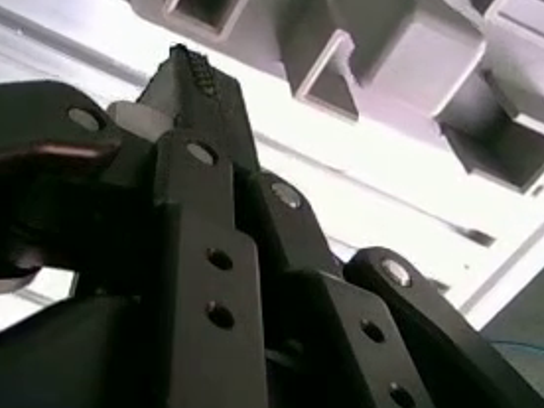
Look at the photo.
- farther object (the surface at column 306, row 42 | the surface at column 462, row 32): The surface at column 306, row 42
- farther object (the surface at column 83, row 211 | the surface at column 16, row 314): The surface at column 16, row 314
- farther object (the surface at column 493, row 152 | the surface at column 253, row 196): The surface at column 493, row 152
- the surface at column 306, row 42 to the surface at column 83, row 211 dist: 25.3 centimetres
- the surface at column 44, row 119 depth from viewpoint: 10.7 centimetres
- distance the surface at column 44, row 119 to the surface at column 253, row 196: 3.7 centimetres
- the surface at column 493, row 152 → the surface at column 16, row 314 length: 28.2 centimetres
